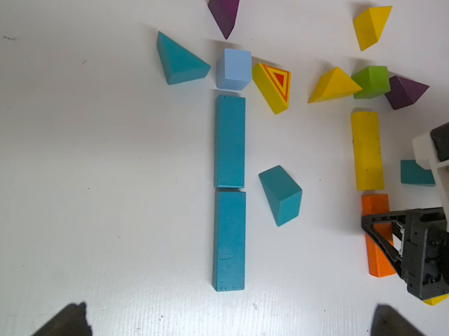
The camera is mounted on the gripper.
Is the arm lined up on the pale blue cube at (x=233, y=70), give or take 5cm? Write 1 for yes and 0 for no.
1
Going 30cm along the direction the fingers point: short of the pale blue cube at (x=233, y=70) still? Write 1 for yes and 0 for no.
0
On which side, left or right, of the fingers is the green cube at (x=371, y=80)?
right
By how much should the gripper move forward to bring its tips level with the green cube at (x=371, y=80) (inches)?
11.1in
